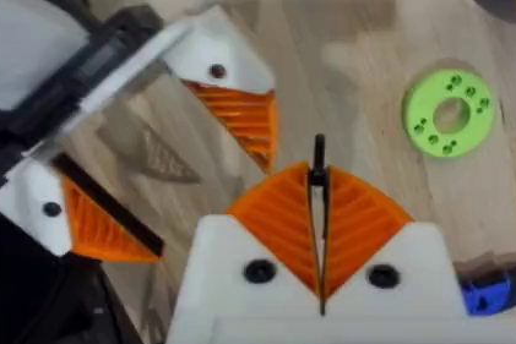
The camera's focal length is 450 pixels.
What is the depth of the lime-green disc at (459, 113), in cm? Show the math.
True size ≈ 8.9 cm
Opposite edges: (403, 113), (493, 113)
Size in the image = 493 - 403 = 90 px
Depth = focal length * true size / size in the image = 450 * 8.9 / 90 = 44.5 cm
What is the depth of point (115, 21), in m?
0.221
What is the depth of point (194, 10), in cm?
40.1
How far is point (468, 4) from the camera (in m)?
0.423
